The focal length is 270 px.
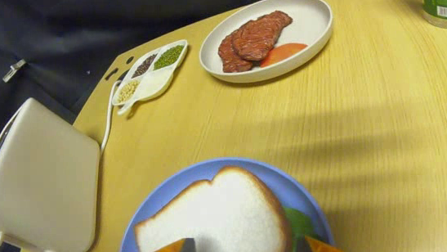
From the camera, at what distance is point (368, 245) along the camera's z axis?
156 millimetres

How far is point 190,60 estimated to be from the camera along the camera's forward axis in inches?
18.17

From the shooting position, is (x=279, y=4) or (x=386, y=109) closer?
(x=386, y=109)

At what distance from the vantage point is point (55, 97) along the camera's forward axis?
88.7cm

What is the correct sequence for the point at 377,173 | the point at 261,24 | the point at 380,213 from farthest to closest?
the point at 261,24 → the point at 377,173 → the point at 380,213

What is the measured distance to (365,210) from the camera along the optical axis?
175mm

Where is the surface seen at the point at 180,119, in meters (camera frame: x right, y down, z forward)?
(-0.058, -0.011, 0.362)

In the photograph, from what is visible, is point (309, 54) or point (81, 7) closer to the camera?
point (309, 54)

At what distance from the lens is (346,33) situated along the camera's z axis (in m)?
0.308

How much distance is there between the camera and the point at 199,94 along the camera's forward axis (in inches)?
14.83

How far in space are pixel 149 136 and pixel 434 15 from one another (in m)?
0.429

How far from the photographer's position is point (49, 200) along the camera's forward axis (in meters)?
0.262

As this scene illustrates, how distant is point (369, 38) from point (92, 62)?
33.53 inches

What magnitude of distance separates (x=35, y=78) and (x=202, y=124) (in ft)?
2.879

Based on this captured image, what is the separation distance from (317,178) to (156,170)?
19.6 centimetres

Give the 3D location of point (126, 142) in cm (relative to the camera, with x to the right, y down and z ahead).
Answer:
(-15.0, 2.8, 39.7)

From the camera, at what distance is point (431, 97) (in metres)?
0.197
